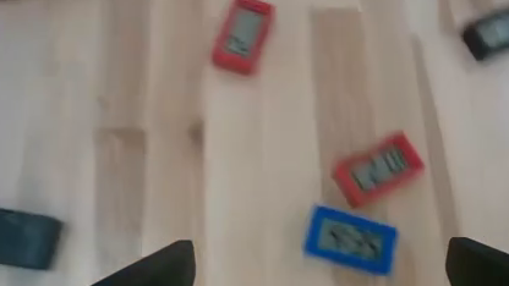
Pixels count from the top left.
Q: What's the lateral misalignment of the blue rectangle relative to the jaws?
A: right by 1.3 inches
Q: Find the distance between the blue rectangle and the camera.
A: about 11.3 inches
